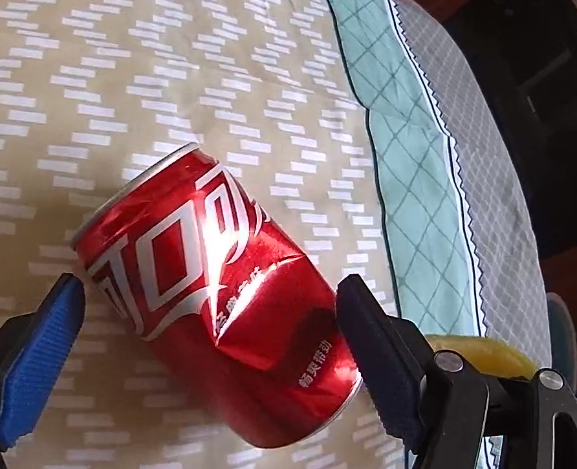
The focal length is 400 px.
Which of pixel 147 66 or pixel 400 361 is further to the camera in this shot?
pixel 147 66

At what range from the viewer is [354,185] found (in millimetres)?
219

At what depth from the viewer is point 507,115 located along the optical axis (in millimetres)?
759

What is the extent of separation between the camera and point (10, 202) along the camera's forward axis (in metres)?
0.121

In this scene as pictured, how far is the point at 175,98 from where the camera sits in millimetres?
172

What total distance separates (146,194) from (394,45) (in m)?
0.275

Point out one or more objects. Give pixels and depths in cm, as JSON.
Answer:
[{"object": "dented red soda can", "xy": [219, 296], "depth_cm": 10.3}, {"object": "patterned tablecloth", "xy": [25, 70], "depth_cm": 13.4}]

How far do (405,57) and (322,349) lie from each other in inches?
10.63

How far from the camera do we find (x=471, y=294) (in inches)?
10.04

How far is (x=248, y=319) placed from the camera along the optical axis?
108mm

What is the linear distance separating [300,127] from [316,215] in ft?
0.158

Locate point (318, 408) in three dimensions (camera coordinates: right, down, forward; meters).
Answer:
(0.011, 0.051, 0.109)

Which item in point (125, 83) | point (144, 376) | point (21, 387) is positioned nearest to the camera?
point (21, 387)

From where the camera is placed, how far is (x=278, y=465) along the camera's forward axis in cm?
15.3

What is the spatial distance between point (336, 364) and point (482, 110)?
0.334 metres

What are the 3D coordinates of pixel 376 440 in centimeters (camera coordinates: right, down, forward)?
(5.0, 10.6, 18.4)

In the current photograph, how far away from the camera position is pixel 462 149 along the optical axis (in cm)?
29.3

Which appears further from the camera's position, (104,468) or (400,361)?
(104,468)
